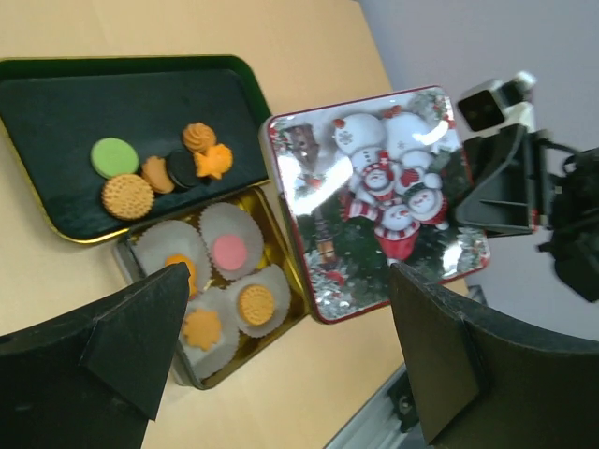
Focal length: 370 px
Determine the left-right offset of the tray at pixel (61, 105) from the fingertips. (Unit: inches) Close to 9.2 inches left.
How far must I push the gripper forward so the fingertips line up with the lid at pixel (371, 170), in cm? Roughly 13.9 centimeters.
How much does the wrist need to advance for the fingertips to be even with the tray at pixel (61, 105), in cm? It's 24.5 centimeters.
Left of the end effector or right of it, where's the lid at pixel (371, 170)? Easy: right.
